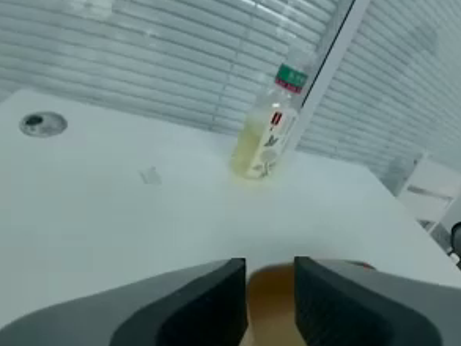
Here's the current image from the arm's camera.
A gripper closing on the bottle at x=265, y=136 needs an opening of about 58 mm.
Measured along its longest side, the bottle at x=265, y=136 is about 187 mm.
